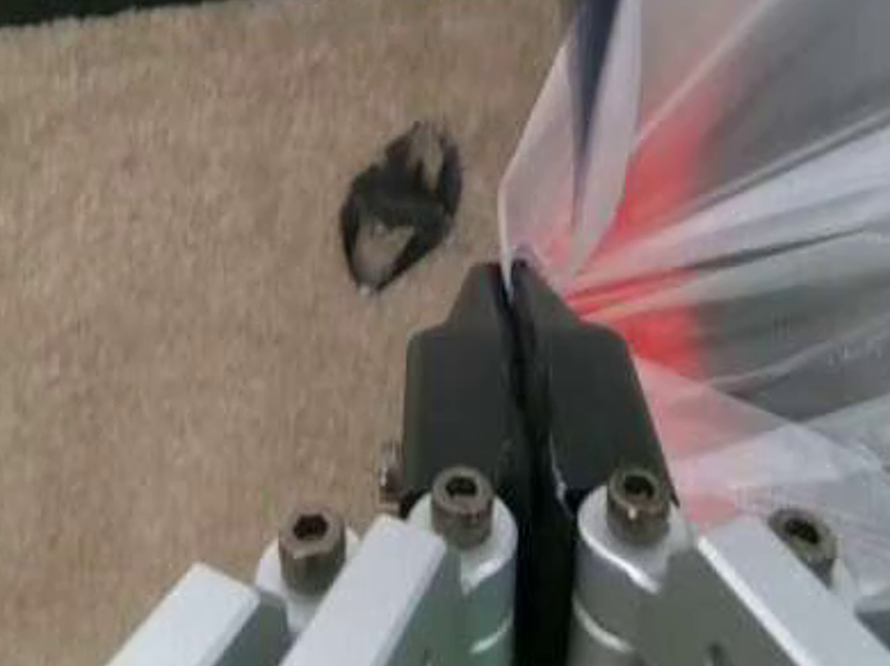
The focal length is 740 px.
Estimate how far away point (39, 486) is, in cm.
40.9
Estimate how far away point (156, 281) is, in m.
0.452
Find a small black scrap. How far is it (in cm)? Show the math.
Pixel: (400, 210)
Endpoints: (348, 259), (456, 151)
Apparent size = √((456 − 348)² + (259 − 151)²) = 153 px
Actual size ≈ 9.6 cm
Depth = focal length × actual size ÷ apparent size = 740 × 9.6 ÷ 153 = 46.4 cm
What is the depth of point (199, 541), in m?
0.414
